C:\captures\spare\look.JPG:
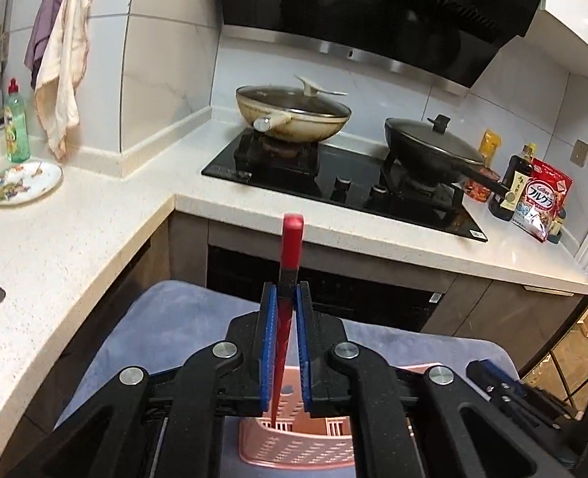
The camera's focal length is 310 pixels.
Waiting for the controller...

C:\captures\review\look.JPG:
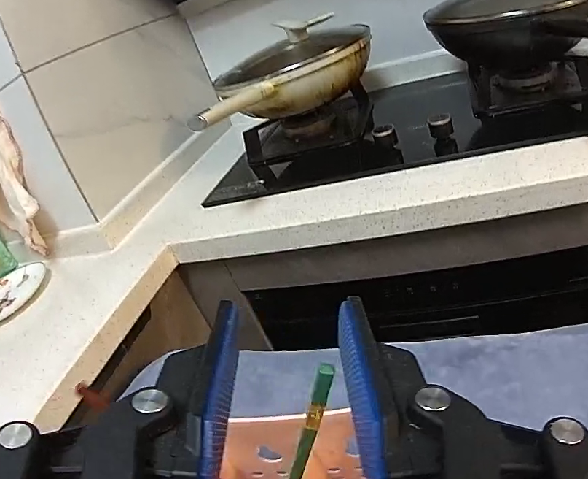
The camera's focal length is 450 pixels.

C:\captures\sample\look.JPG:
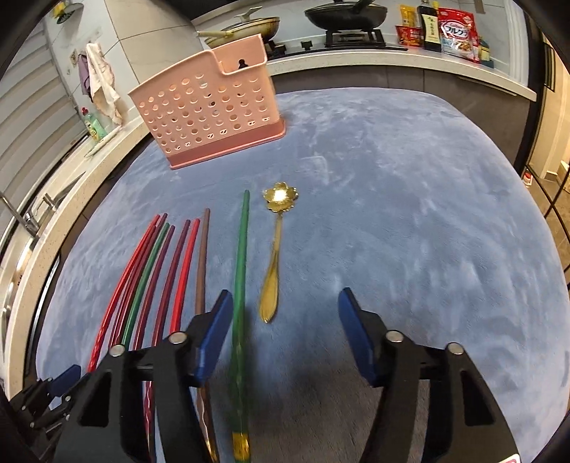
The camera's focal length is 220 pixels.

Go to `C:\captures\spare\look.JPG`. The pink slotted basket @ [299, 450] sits 232 millimeters from the camera.
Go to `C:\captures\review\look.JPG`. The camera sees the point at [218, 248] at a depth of 698 millimeters.
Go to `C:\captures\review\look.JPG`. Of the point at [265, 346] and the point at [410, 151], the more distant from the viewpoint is the point at [265, 346].
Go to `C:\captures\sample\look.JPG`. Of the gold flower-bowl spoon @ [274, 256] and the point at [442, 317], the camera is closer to the point at [442, 317].
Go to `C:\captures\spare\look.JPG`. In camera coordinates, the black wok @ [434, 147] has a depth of 678 millimeters.
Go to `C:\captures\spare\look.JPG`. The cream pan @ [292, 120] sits 674 millimeters from the camera.
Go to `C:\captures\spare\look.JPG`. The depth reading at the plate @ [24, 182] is 470 millimeters.
